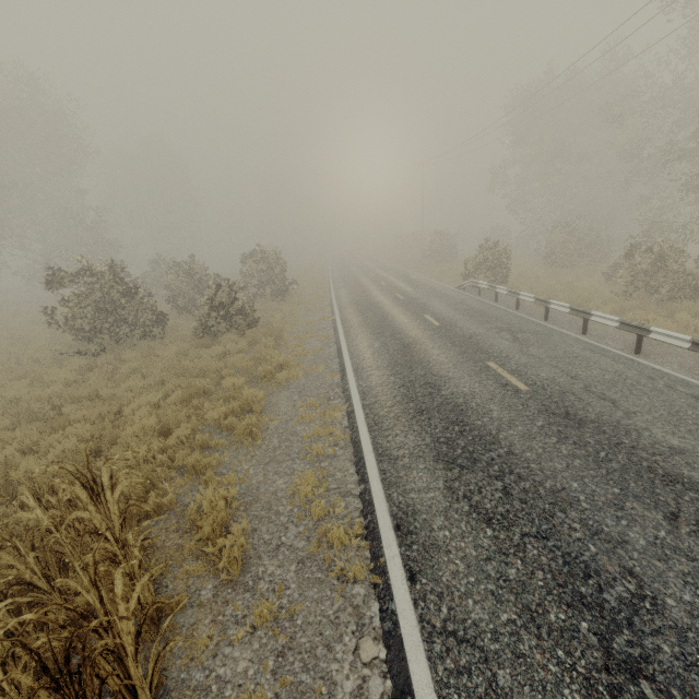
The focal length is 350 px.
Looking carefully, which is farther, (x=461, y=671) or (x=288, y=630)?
(x=288, y=630)

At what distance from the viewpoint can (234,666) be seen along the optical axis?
330 centimetres

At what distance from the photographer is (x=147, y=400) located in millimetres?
8641

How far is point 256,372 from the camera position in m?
10.6

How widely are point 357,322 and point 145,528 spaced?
10.9 metres

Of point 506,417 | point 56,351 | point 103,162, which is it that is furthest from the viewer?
point 103,162

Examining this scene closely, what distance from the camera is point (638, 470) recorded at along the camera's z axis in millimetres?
4918

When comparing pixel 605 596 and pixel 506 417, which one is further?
pixel 506 417

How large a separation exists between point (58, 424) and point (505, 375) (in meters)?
10.2

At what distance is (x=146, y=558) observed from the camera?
455 cm

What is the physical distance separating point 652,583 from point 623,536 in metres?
0.56

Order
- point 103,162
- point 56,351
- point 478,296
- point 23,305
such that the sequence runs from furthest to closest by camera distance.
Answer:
point 103,162 > point 23,305 > point 478,296 > point 56,351

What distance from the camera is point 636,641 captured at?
2998mm

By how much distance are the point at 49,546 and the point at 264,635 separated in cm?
254

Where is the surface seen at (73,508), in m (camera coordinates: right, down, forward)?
(-3.56, 2.05, 4.52)

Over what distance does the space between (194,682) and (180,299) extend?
18442 mm

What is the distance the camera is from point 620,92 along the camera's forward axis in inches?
1142

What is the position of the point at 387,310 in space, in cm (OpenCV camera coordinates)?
(175, -180, 1623)

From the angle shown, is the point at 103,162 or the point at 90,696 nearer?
the point at 90,696

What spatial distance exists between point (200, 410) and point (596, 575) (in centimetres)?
816

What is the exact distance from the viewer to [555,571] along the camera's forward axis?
366 centimetres

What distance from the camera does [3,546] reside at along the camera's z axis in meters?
3.85
